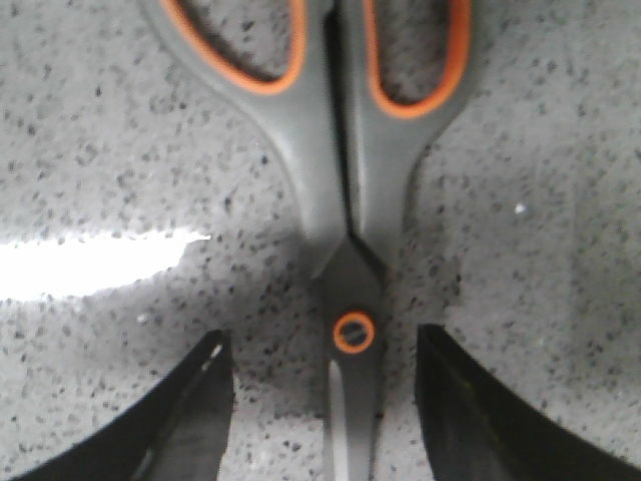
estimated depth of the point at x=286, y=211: 129 millimetres
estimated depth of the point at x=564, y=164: 135 millimetres
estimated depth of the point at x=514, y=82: 130 millimetres
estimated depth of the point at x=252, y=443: 138 millimetres
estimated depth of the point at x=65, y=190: 123 millimetres
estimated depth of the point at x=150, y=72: 120 millimetres
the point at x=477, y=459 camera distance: 77 millimetres
